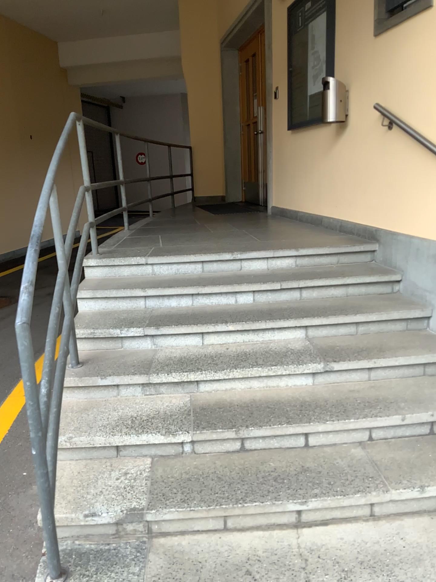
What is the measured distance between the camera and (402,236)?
10.2ft

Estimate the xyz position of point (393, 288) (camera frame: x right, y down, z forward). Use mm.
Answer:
(1127, 26, 3070)

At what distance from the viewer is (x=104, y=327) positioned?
9.28 ft

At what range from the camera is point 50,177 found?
7.86ft

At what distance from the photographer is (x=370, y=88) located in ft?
10.8

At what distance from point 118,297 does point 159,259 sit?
0.44 m

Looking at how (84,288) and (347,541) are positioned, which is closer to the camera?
(347,541)

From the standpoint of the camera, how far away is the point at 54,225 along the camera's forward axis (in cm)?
239

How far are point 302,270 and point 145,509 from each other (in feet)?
6.08

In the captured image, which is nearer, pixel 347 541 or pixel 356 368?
pixel 347 541

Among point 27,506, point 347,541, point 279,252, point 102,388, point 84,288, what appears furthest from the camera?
point 279,252

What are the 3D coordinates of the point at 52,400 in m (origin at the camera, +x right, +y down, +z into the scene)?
(-0.61, 0.43, 1.77)

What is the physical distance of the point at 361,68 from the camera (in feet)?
11.1

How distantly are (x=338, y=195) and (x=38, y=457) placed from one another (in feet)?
10.2

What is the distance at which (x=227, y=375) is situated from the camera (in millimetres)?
2541

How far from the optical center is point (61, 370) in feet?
6.25

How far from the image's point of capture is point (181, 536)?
1.93 m

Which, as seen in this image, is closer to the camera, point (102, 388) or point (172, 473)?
point (172, 473)

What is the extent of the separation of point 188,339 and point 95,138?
1618mm

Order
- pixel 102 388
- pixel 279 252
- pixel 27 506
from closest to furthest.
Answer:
pixel 27 506 → pixel 102 388 → pixel 279 252

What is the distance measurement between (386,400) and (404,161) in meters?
1.53

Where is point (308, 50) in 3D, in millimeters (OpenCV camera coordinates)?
(825, -2108, 4309)

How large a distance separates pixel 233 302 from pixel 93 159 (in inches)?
55.8
